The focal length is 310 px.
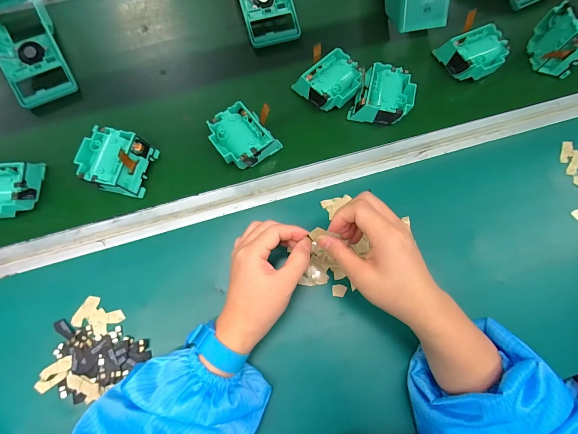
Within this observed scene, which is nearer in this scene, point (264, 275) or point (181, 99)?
point (264, 275)

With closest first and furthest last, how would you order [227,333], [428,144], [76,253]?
[227,333] < [76,253] < [428,144]

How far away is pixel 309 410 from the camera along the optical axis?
1.133ft

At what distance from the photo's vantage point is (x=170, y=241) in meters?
0.383

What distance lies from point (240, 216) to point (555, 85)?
0.504 meters

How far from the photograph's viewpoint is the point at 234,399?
283 mm

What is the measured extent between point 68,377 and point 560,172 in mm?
669

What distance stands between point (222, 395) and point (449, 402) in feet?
0.695

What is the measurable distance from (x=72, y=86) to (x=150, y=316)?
0.358 metres

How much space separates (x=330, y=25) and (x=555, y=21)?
1.038ft

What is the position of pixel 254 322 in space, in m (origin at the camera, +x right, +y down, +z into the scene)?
(-0.033, 0.101, 0.292)

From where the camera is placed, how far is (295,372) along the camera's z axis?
35.3 cm

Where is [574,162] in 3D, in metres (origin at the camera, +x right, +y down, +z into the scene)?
(0.390, -0.074, 0.425)

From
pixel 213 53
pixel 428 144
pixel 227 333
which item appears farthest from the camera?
pixel 213 53

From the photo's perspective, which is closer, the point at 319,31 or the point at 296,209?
the point at 296,209

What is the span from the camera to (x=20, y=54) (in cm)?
44.8

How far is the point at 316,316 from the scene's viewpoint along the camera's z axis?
36.9 centimetres

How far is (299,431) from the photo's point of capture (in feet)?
1.112

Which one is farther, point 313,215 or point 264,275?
point 313,215

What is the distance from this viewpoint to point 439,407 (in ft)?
0.967

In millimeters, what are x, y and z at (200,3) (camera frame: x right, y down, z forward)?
(-147, -356, 515)

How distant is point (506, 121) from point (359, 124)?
0.207m

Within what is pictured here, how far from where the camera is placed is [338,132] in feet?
1.497
